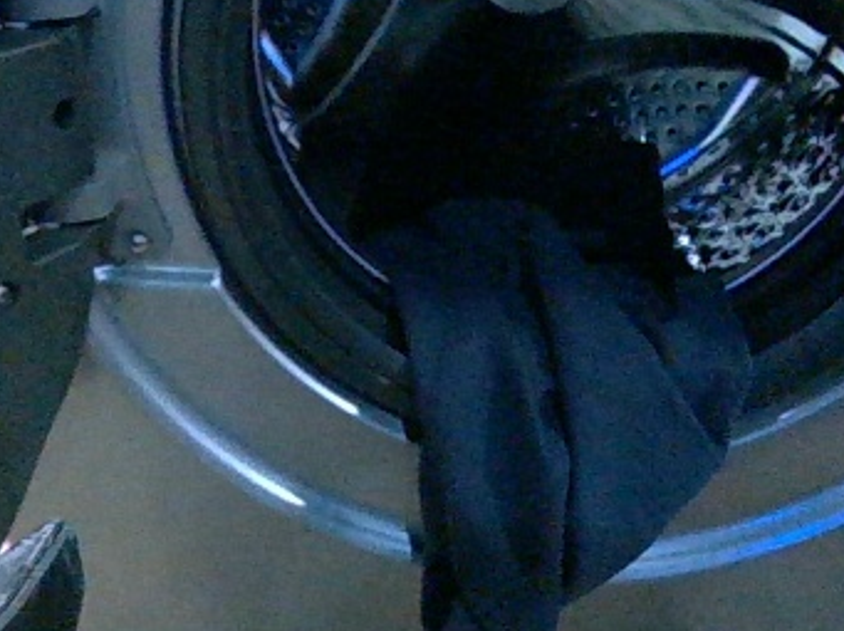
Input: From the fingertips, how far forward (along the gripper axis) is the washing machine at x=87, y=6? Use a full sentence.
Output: Along where the gripper points, the separation between its tips and the washing machine at x=87, y=6 is 30.5 centimeters.
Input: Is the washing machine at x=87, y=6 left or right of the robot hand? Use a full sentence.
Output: Aligning the TCP with the washing machine at x=87, y=6 requires a shift to the left.
